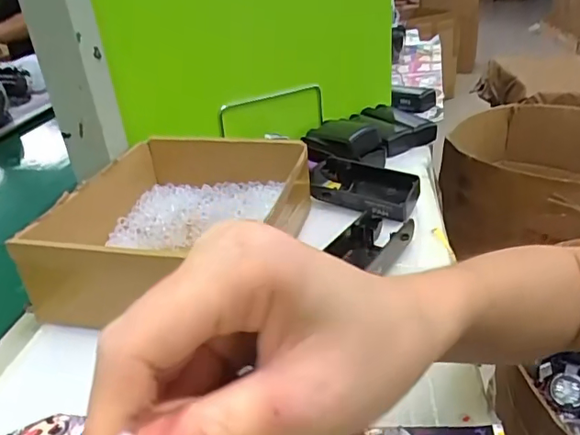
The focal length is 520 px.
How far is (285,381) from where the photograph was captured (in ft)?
0.419

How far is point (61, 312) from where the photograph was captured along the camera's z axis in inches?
15.17

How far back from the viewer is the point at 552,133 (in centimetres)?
130.7

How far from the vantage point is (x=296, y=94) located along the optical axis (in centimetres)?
62.2

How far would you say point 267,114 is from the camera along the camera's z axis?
2.039 ft

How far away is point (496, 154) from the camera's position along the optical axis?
1.334 metres

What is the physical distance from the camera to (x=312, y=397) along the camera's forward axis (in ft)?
0.411

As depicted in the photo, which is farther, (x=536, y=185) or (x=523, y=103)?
(x=523, y=103)

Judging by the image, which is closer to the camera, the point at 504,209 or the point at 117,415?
the point at 117,415

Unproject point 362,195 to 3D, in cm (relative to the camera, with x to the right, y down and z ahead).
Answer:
(7.1, -2.2, 50.6)

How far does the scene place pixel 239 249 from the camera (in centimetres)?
12.8

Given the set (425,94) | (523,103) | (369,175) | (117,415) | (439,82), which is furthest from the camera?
(523,103)

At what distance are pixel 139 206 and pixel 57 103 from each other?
117mm

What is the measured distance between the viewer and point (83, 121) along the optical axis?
47.4cm

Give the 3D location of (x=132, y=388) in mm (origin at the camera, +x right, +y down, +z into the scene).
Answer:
(-35, 38, 117)

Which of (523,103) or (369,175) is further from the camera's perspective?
(523,103)

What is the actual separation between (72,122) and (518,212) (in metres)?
0.911

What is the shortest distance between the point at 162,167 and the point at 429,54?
0.632 m

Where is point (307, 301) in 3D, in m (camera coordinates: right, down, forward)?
(0.005, 0.021, 0.132)

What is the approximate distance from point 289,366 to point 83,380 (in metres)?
0.275

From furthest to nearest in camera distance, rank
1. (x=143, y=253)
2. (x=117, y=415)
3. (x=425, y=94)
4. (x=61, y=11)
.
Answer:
(x=425, y=94) → (x=61, y=11) → (x=143, y=253) → (x=117, y=415)

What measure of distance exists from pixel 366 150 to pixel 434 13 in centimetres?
168.9

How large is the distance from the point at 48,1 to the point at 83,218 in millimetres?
176
